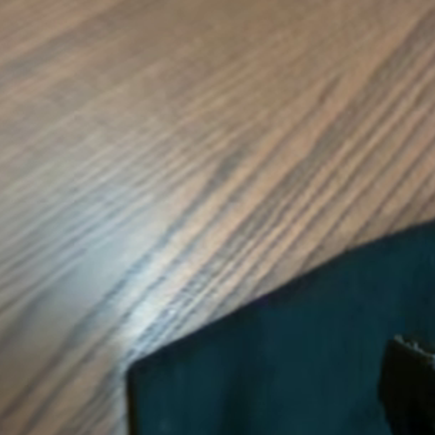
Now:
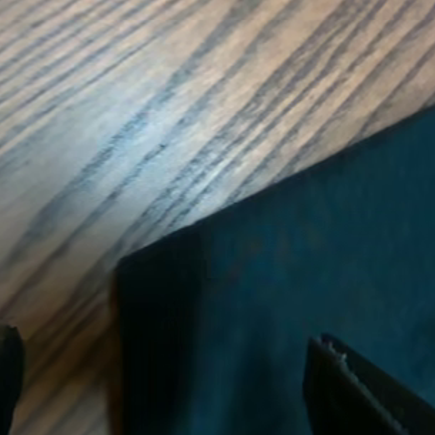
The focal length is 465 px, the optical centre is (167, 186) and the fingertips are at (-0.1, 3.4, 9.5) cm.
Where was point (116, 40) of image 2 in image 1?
[129, 202]
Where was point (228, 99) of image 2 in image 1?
[208, 243]
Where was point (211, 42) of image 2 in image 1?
[195, 203]
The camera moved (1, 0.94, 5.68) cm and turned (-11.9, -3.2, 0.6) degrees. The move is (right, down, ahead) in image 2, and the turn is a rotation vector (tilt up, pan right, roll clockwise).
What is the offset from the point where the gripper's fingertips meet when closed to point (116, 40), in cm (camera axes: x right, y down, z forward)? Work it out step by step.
In image 1: (129, 202)
Lens distortion: small
With the camera's turn undone = (129, 202) rotated by (11.9, 3.2, -0.6) degrees = (154, 105)
Shift in y = 105 - 40 = 65 px
Pixels from centre = 105 - 186 = -81 px
Depth = (focal length × move down - pixels from centre × move ahead) / shift = (465 × 0.94 - (-81) × 5.68) / 65 = (437.1 - (-460.08)) / 65 = 897.18 / 65 = 13.8 cm
Right of the camera = (x - centre x) × depth / focal length = (116 - 167) × 13.8 / 465 = -1.5 cm
Down from the camera = (y - centre y) × depth / focal length = (40 - 186) × 13.8 / 465 = -4.3 cm
From the fingertips = (right, down, depth) - fingertips = (-1.5, -4.3, 13.8) - (-0.1, 3.4, 9.5) = (-1.4, -7.7, 4.3) cm
Between the fingers? no
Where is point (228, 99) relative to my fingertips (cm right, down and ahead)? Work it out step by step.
In image 1: (208, 243)
Lens distortion: small
With the camera's turn undone = (208, 243) rotated by (11.9, 3.2, -0.6) degrees = (234, 146)
Shift in y = 146 - 99 = 47 px
Pixels from centre = 146 - 186 = -40 px
Depth = (focal length × move down - pixels from centre × move ahead) / shift = (465 × 0.94 - (-40) × 5.68) / 47 = (437.1 - (-227.2)) / 47 = 664.3 / 47 = 14.1 cm
Right of the camera = (x - centre x) × depth / focal length = (228 - 167) × 14.1 / 465 = 1.8 cm
Down from the camera = (y - centre y) × depth / focal length = (99 - 186) × 14.1 / 465 = -2.6 cm
From the fingertips = (right, down, depth) - fingertips = (1.8, -2.6, 14.1) - (-0.1, 3.4, 9.5) = (1.9, -6.0, 4.6) cm
Between the fingers? no
